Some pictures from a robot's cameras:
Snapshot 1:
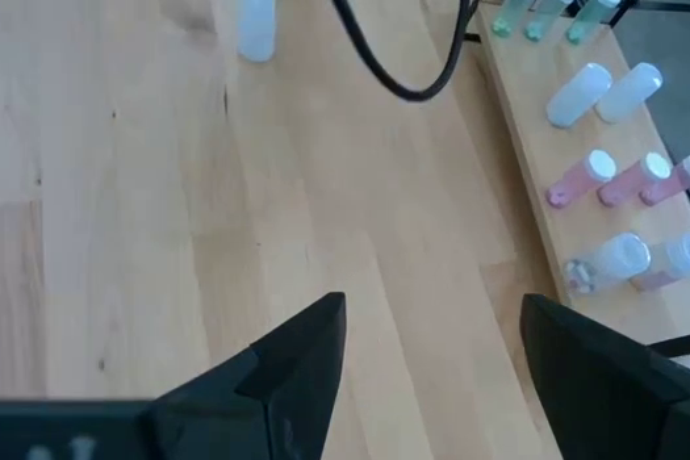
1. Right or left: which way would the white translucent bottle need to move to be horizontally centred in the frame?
left
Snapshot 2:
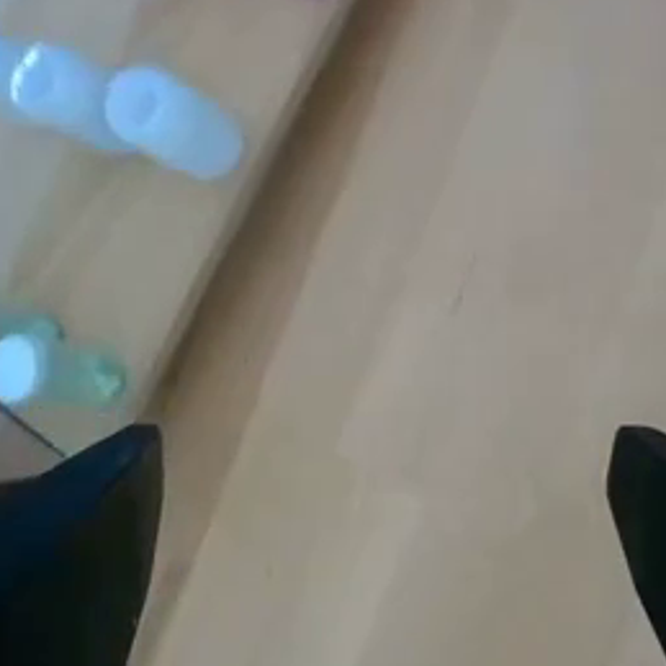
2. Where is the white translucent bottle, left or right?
left
